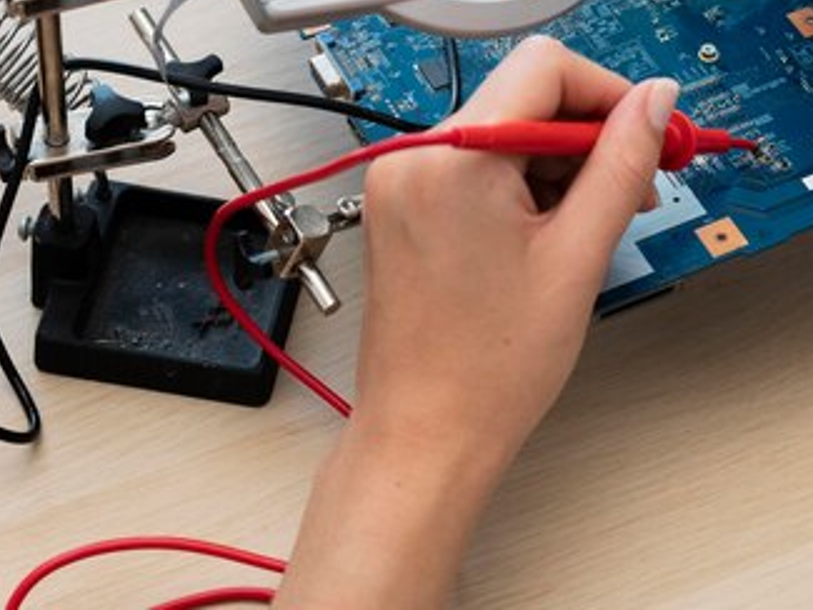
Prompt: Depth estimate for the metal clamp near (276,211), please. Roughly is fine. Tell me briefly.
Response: It's roughly 75 cm from the lens.

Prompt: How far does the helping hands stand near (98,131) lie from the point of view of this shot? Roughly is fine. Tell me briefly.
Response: 76 cm, roughly.

